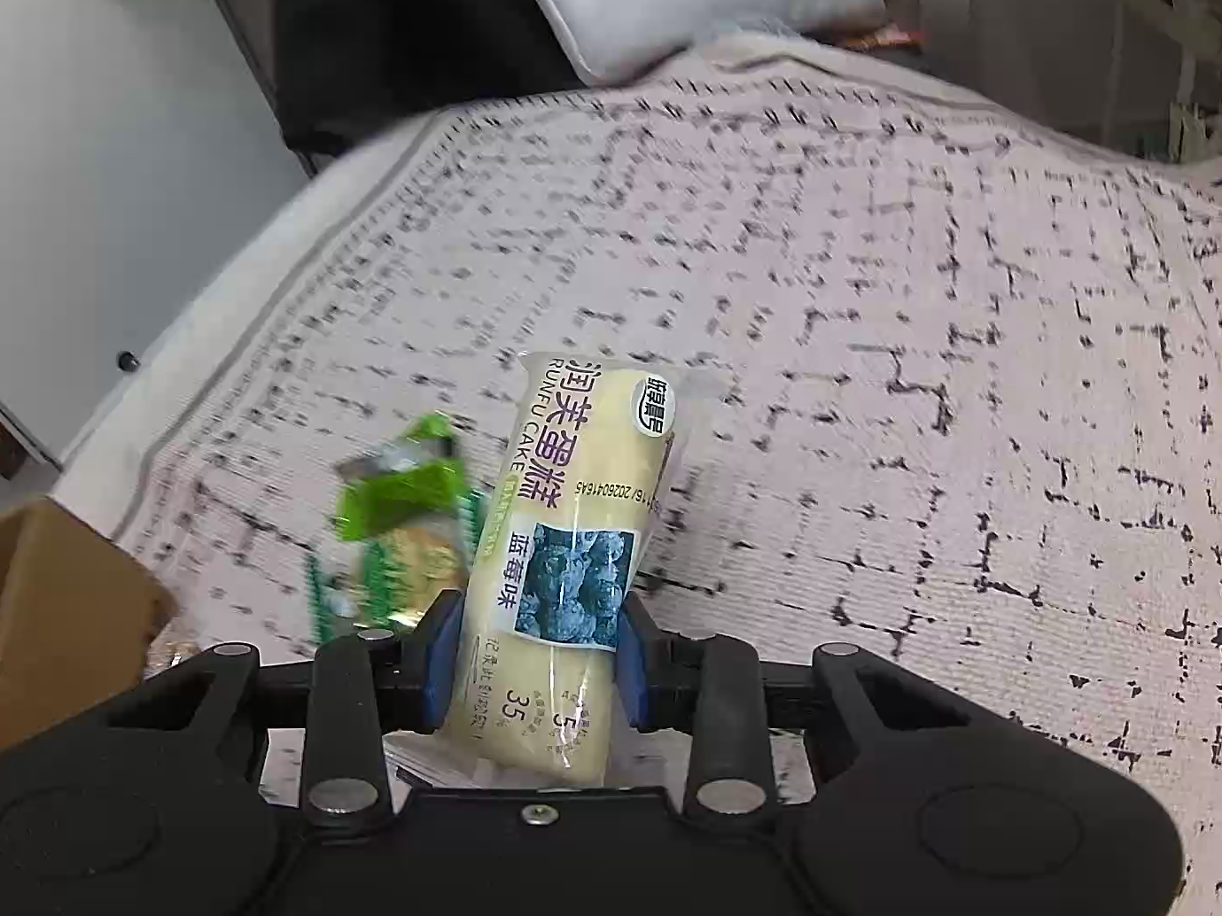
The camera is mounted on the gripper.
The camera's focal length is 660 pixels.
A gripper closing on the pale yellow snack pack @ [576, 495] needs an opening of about 0.03 m.
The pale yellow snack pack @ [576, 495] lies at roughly 0.14 m from the camera.
